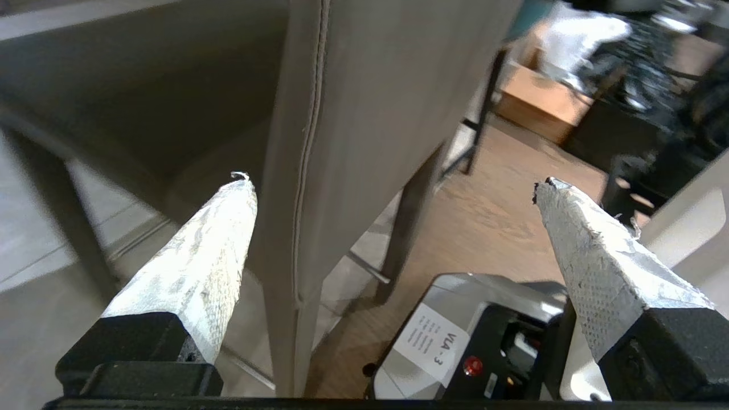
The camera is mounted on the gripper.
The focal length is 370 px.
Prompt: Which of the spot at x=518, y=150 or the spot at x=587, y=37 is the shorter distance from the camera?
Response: spot at x=587, y=37

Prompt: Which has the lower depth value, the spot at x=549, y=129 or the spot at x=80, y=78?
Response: spot at x=80, y=78

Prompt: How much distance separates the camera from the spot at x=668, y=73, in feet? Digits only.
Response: 4.4

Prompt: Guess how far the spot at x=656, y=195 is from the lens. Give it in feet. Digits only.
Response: 1.9

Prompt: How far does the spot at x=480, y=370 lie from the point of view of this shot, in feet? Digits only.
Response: 1.9

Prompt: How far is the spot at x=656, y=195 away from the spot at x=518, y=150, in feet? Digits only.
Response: 3.4

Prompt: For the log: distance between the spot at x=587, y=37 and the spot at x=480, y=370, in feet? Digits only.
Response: 4.1

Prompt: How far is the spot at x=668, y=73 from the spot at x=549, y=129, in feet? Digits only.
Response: 1.4

